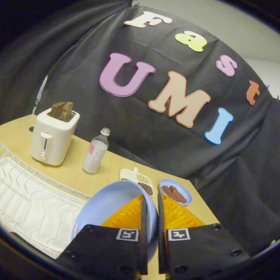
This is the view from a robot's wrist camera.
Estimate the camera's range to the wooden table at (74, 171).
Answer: 38.8 centimeters
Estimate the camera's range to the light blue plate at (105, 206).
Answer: 20.0 centimeters
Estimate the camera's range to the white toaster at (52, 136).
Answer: 29.2 centimeters
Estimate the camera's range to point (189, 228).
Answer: 5.7 centimeters
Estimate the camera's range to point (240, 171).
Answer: 77.5 centimeters
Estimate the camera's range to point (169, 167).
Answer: 82.7 centimeters
